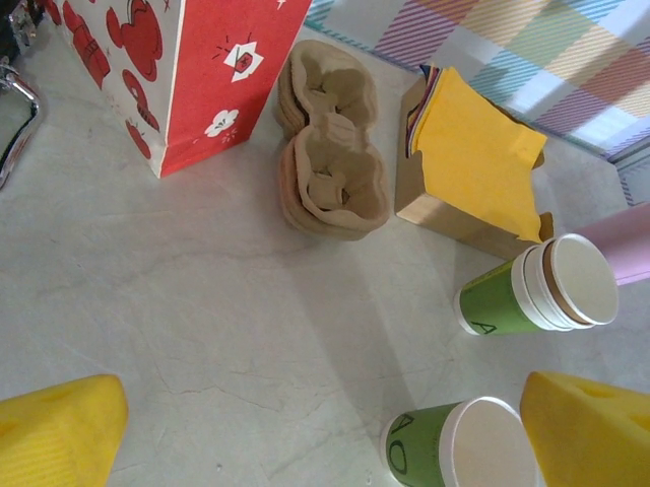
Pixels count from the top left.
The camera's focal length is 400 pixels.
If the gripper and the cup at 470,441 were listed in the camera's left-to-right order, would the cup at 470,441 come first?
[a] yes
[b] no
[b] no
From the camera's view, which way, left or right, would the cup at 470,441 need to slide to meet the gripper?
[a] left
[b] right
[a] left
